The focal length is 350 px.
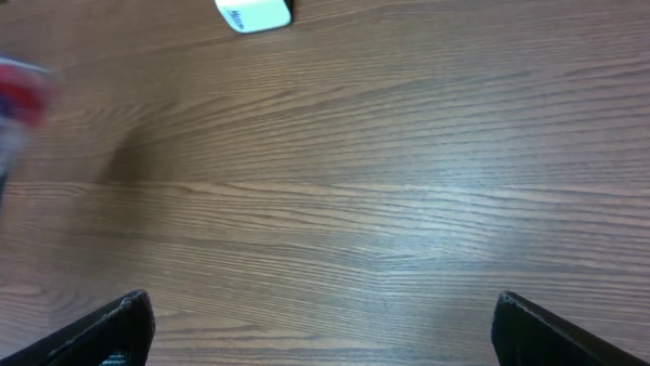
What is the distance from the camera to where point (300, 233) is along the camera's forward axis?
0.402 metres

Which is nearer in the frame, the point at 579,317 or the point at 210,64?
the point at 579,317

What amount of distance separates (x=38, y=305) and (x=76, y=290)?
0.078 m

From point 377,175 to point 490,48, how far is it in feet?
0.596

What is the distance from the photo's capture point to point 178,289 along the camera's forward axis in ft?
1.447

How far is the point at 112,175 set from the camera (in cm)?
51.7

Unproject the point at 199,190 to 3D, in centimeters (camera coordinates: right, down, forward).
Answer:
(-16.5, 0.9, 46.0)

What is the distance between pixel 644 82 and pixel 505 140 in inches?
4.99

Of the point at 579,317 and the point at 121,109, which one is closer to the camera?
the point at 579,317

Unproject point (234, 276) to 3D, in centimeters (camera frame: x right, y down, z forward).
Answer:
(-10.8, 11.2, 41.9)

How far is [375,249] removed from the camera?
1.220 feet

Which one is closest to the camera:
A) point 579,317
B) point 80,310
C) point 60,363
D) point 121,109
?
point 60,363

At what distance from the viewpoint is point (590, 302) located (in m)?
0.304

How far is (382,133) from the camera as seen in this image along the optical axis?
39.4 cm

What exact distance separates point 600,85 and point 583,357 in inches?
14.50

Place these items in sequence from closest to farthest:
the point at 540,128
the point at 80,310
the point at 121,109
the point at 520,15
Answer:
the point at 540,128 → the point at 520,15 → the point at 80,310 → the point at 121,109

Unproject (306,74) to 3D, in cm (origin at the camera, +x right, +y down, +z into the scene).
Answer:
(-2.4, -13.8, 44.2)

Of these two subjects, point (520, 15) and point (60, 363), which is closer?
point (60, 363)

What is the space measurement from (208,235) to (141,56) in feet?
1.051

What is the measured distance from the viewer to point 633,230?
304 millimetres

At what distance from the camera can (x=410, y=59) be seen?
15.80 inches

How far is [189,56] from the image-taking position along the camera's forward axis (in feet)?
1.688

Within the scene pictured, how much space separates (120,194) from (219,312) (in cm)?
23.6
